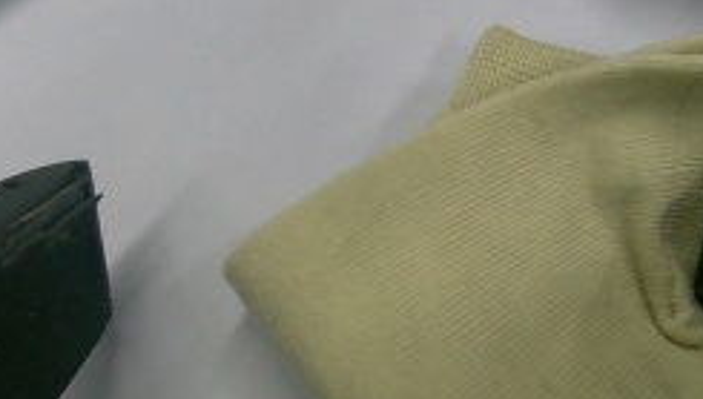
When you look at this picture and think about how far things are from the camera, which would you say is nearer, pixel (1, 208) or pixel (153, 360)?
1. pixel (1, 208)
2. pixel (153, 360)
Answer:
1.
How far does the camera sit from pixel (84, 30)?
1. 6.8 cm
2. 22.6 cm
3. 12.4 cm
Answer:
3.
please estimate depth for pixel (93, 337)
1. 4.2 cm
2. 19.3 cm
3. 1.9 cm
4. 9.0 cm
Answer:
4.
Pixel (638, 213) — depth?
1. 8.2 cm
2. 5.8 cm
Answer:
1.
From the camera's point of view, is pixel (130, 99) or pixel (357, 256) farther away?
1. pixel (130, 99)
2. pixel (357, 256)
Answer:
1.
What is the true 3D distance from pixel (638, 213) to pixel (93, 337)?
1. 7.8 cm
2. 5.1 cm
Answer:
1.
